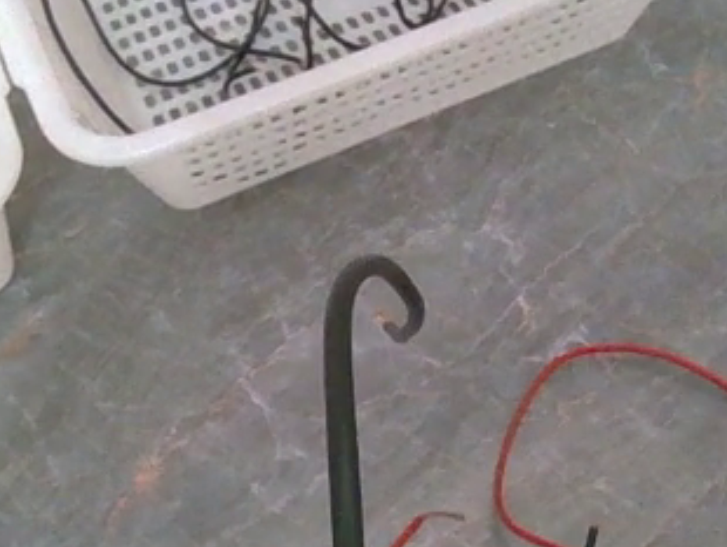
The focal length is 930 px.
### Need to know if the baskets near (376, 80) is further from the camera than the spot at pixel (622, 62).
No

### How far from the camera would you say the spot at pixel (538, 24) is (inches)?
17.7

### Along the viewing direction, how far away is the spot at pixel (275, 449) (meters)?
0.419

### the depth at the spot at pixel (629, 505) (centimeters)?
40.0

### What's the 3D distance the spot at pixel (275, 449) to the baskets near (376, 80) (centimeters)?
17.4

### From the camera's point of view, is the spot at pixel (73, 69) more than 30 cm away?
Yes

